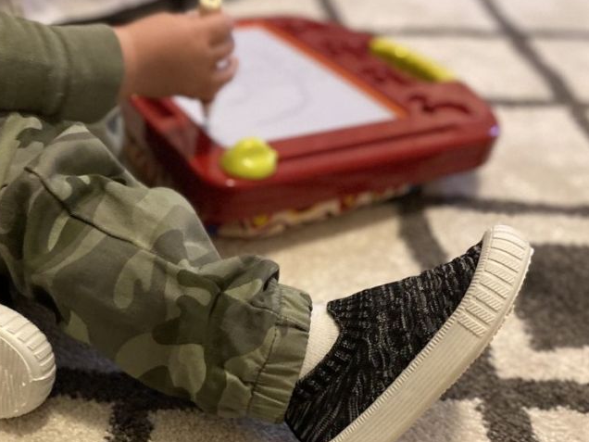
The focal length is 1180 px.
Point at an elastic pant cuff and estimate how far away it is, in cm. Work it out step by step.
Position in the image: (282, 358)
Endpoints: (265, 420), (300, 291)
Apparent size = √((300 − 265)² + (420 − 291)²) = 134 px
True size ≈ 6.9 cm
Depth = focal length × true size ÷ apparent size = 1180 × 6.9 ÷ 134 = 60.8 cm
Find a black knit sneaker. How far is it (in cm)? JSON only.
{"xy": [403, 351], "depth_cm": 60.0}
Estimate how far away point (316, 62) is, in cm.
94.4
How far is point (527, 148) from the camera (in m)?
0.96
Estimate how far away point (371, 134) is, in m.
0.82
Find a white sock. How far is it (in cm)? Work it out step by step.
Position in the image: (319, 338)
Endpoints: (303, 376), (327, 308)
Apparent size = √((327 − 303)² + (376 − 308)²) = 72 px
True size ≈ 3.8 cm
Depth = focal length × true size ÷ apparent size = 1180 × 3.8 ÷ 72 = 62.3 cm
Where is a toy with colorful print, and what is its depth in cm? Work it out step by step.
Position in the image: (308, 129)
Endpoints: (127, 154), (488, 106)
Apparent size = √((488 − 127)² + (154 − 106)²) = 364 px
True size ≈ 25.8 cm
Depth = focal length × true size ÷ apparent size = 1180 × 25.8 ÷ 364 = 83.6 cm
